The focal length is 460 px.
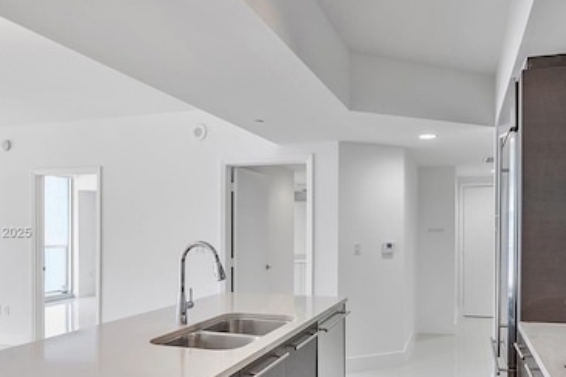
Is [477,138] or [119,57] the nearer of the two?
[119,57]

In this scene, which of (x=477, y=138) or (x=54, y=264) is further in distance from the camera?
(x=54, y=264)

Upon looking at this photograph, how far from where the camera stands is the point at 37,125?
6007 mm

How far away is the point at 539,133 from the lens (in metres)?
2.17

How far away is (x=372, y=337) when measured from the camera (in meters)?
4.62

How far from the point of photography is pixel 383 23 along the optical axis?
10.1 feet

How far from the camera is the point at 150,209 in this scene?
5.34 meters

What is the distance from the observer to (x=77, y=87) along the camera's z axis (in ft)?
14.9

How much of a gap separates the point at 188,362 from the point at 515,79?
2073 mm

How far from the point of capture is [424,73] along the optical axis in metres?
3.79

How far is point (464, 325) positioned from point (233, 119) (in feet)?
15.0

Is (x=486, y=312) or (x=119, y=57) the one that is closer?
(x=119, y=57)

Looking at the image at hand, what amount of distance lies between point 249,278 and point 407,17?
328 cm

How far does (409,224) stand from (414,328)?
1377mm

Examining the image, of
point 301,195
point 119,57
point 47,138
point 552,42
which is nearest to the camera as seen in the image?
point 552,42

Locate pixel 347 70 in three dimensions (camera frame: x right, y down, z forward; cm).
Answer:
(49, -86, 351)

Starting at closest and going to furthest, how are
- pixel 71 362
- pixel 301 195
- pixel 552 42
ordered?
1. pixel 71 362
2. pixel 552 42
3. pixel 301 195

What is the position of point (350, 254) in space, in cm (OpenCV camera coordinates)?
(71, 68, 467)

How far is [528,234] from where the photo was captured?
2.13 m

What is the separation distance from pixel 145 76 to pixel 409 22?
5.45ft

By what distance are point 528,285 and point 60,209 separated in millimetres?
9396

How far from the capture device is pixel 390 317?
4.71 meters

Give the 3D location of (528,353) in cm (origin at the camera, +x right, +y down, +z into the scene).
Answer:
(106, 71, 185)
